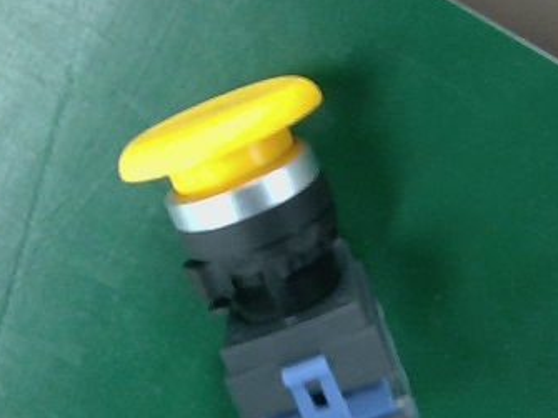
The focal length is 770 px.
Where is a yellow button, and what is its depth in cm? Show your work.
Location: (232, 139)
Edges: (139, 180), (320, 99)
Size in the image = √((320 - 139)² + (180 - 99)²) = 198 px
True size ≈ 3.7 cm
Depth = focal length × true size / size in the image = 770 × 3.7 / 198 = 14.4 cm
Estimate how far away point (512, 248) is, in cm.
16.6
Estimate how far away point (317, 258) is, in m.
0.14
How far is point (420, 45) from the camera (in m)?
0.16
